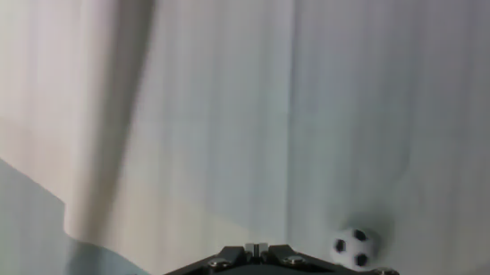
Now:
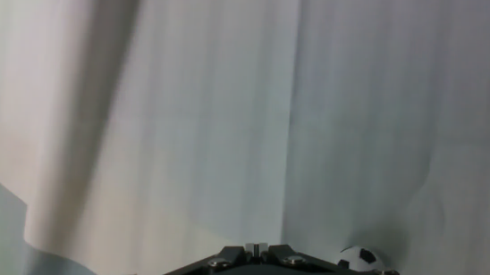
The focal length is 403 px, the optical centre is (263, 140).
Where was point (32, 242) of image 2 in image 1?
[71, 234]
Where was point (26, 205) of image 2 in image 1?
[64, 204]
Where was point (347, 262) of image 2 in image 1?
[342, 241]
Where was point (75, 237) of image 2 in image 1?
[108, 229]
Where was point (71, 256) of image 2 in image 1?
[106, 245]
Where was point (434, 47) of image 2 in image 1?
[413, 56]
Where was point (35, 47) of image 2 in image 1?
[64, 65]
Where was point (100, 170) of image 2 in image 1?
[127, 171]
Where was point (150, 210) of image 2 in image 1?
[172, 203]
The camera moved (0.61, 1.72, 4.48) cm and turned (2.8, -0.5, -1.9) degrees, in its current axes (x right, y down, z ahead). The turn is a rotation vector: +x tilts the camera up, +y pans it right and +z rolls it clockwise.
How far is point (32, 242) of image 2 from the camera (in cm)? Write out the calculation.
Match in image 1: (71, 234)
Lens distortion: small
With the camera's turn undone = (71, 234) rotated by (-2.8, 0.5, 1.9) degrees = (70, 248)
Shift in x = 70 - 32 = 38 px
Pixels from centre = 70 - 263 = -193 px
Depth = (focal length × move right - pixels from centre × move ahead) / shift = (403 × 0.61 - (-193) × 4.48) / 38 = (245.83 - (-864.64)) / 38 = 1110.47 / 38 = 29.2 cm
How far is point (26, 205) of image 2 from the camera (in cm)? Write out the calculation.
Match in image 1: (64, 204)
Lens distortion: small
With the camera's turn undone = (64, 204) rotated by (-2.8, 0.5, 1.9) degrees = (64, 217)
Shift in x = 64 - 26 = 38 px
Pixels from centre = 64 - 263 = -199 px
Depth = (focal length × move right - pixels from centre × move ahead) / shift = (403 × 0.61 - (-199) × 4.48) / 38 = (245.83 - (-891.52)) / 38 = 1137.35 / 38 = 29.9 cm
